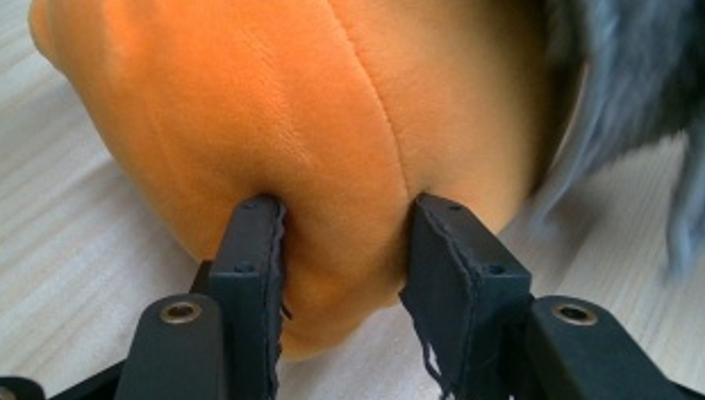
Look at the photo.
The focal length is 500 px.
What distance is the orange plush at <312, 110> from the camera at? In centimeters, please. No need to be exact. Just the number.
9

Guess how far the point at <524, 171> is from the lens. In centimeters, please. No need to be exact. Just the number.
12

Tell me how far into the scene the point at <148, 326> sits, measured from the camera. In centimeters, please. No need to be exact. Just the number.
6

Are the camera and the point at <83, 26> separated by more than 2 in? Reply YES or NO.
YES

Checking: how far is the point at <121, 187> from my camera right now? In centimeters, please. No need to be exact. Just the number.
15

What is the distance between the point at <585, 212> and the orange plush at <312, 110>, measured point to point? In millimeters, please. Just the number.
142

